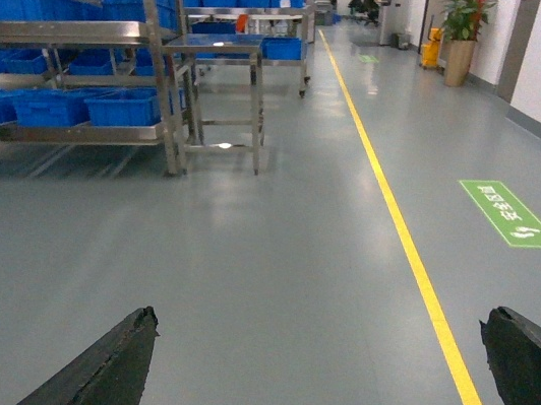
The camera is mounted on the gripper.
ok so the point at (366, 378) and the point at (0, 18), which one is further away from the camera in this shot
point at (0, 18)
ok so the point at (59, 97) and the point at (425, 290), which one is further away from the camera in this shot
point at (59, 97)
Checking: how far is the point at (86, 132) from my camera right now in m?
2.41
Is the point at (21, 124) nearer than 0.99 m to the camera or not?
No
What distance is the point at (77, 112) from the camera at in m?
2.53
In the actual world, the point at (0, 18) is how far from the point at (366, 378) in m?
2.46
